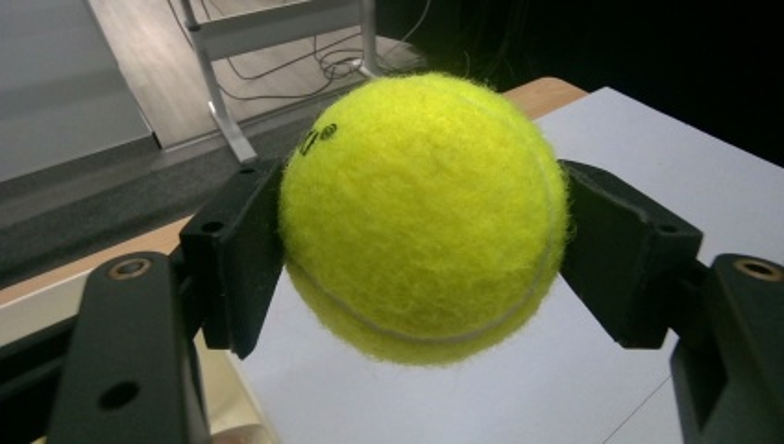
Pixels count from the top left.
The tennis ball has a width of 69 mm.
